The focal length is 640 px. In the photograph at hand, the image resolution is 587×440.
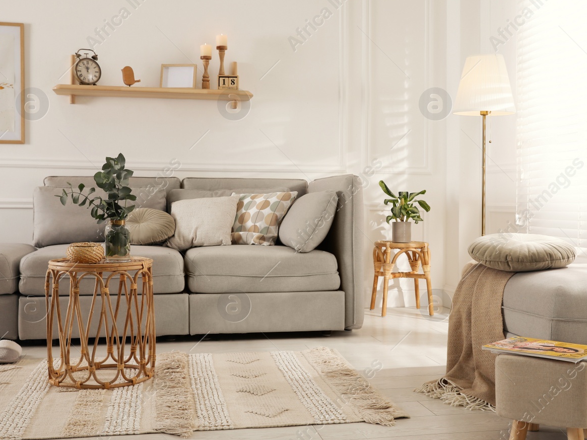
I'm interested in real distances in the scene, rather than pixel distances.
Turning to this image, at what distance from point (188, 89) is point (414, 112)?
155cm

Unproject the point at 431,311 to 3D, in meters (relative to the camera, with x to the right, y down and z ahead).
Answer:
(0.88, 0.58, 4.02)

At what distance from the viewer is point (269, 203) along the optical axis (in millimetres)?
3691

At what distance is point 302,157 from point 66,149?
4.91 ft

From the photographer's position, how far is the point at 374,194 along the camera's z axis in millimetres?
4341

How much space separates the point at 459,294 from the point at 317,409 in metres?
0.74

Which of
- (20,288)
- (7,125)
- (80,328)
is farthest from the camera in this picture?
(7,125)

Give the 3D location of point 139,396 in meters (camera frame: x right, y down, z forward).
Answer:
(-0.55, 0.63, 2.35)

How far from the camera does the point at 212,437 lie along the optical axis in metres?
1.98

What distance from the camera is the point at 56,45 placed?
4.07 meters

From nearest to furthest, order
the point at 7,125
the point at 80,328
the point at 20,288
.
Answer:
the point at 80,328
the point at 20,288
the point at 7,125

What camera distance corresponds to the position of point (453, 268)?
14.3ft

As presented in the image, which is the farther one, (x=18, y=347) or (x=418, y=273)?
(x=418, y=273)

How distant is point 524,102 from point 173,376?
253 cm

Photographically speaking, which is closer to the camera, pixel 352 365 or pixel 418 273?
pixel 352 365

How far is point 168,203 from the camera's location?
12.8 ft

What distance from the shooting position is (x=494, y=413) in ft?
7.07

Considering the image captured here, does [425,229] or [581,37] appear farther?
[425,229]

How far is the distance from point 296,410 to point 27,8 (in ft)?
10.4

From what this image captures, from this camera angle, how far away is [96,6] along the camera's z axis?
4.09 metres

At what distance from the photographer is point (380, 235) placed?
14.3 feet

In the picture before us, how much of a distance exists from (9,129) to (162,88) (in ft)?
3.17

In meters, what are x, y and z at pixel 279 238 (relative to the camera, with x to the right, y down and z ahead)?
(-0.08, 0.10, 3.68)
